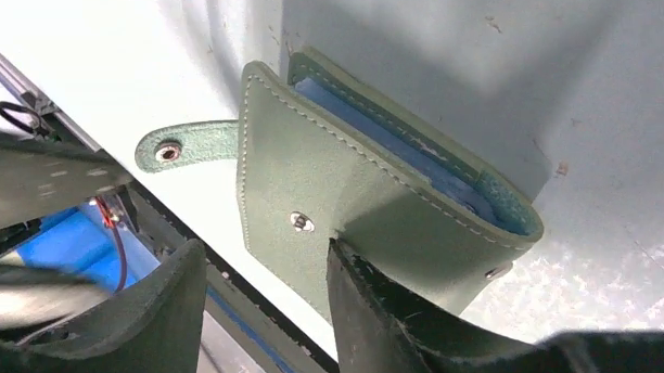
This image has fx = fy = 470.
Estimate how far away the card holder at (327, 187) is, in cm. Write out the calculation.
Actual size ≈ 7.9 cm
Edges: (238, 125), (479, 291)
Size in the image = sqrt((479 - 238)^2 + (291 - 125)^2) = 293 px
Distance from the camera = focal length * actual size / size in the image = 470 * 7.9 / 293 = 12.7 cm
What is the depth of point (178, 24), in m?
0.17
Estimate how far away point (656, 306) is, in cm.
9.1
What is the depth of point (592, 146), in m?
0.08
